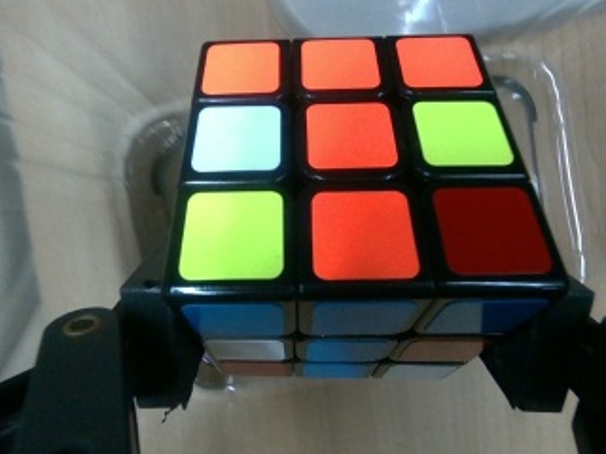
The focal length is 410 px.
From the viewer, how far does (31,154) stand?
0.170m

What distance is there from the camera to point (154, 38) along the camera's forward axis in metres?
0.171

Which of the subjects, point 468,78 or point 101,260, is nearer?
point 468,78

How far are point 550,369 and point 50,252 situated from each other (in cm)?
18.2

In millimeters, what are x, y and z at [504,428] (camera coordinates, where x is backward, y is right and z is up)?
(-197, 96, -96)

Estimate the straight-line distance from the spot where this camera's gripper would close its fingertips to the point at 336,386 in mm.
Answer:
100

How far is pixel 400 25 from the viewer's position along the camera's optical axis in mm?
181

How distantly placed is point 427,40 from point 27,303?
19.0cm

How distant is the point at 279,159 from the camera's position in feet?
0.239

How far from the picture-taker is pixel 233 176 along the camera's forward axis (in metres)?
0.071

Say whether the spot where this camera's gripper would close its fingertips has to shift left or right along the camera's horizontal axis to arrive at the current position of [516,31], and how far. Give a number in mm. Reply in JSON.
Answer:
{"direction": "right", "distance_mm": 89}

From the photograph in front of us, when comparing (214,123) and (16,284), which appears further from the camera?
(16,284)

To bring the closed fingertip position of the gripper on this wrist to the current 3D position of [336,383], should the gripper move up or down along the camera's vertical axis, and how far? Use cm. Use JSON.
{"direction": "down", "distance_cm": 6.4}

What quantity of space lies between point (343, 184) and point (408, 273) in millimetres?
19

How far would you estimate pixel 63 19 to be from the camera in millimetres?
167

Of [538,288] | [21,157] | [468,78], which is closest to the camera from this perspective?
[538,288]

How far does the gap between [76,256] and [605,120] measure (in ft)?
0.805

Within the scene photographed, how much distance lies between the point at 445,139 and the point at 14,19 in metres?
0.185

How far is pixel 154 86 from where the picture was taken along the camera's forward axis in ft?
0.564

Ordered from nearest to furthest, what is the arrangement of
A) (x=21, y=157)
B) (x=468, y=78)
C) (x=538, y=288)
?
(x=538, y=288)
(x=468, y=78)
(x=21, y=157)

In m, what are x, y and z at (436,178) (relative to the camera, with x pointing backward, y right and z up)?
(-0.071, 0.023, 0.008)

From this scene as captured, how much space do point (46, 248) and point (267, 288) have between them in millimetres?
152

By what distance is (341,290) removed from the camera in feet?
0.202

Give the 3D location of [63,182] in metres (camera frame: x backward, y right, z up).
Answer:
(-0.171, -0.102, 0.019)

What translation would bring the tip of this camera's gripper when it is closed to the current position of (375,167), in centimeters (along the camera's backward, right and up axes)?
(4.0, 0.7, 1.7)

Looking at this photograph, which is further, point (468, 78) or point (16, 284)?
point (16, 284)

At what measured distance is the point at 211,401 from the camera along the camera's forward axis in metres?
0.182
